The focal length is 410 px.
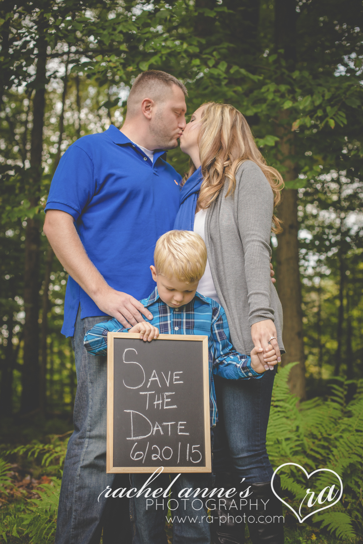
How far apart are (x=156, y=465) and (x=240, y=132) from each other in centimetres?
182

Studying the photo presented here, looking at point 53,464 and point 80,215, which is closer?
point 80,215

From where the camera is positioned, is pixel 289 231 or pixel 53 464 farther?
pixel 289 231

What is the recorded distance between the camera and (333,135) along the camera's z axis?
4383mm

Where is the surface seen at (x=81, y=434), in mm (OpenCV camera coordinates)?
(-512, 829, 2080)

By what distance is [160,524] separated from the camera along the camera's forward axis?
199 centimetres

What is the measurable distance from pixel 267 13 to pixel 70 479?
26.2ft

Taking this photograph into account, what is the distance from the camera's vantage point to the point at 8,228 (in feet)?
30.0

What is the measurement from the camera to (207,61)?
4.49 metres

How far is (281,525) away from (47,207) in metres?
2.03

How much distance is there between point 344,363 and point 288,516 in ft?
38.5

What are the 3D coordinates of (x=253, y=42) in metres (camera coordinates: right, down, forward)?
(0.94, -2.98, 5.29)

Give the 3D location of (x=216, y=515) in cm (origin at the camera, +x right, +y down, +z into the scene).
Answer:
(19, 133, 223)

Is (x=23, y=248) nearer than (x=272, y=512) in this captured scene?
No

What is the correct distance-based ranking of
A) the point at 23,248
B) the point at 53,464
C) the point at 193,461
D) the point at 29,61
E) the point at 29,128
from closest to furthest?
the point at 193,461 → the point at 29,61 → the point at 53,464 → the point at 23,248 → the point at 29,128

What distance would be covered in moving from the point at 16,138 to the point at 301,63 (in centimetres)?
842

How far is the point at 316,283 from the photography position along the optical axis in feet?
45.8

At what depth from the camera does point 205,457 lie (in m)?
1.91

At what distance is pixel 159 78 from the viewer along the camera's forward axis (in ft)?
8.82

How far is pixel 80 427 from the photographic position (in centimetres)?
212

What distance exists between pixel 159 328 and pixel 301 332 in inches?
149

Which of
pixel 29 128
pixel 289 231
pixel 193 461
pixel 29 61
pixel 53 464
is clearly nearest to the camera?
pixel 193 461

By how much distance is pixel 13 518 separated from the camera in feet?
9.80
